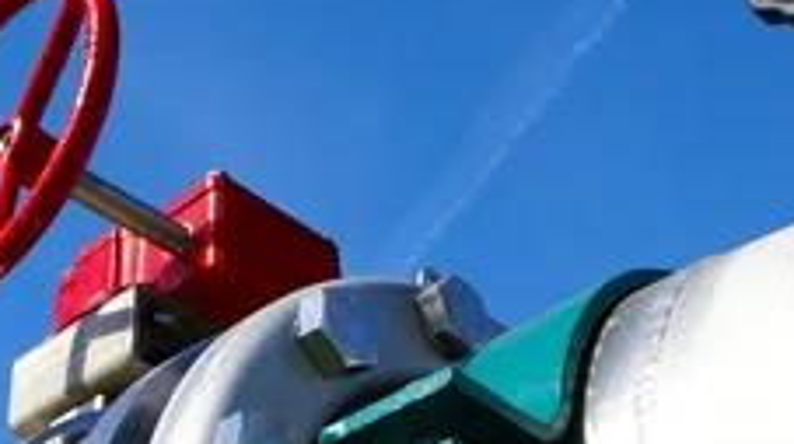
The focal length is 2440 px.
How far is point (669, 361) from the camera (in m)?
1.26
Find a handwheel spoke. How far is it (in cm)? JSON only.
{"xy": [50, 64], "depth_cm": 189.8}
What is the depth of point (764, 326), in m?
1.22
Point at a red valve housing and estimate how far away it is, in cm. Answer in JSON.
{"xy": [215, 260], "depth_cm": 181.6}
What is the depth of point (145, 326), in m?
1.79
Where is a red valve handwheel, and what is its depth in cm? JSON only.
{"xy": [12, 138], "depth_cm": 184.2}
